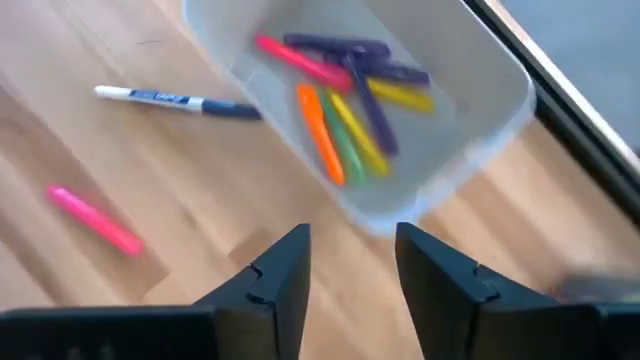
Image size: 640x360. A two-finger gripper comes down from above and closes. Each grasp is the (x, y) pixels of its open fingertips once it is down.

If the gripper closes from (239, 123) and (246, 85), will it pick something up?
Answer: No

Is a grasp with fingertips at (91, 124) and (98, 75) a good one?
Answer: No

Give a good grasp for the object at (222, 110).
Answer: [[179, 123], [185, 84]]

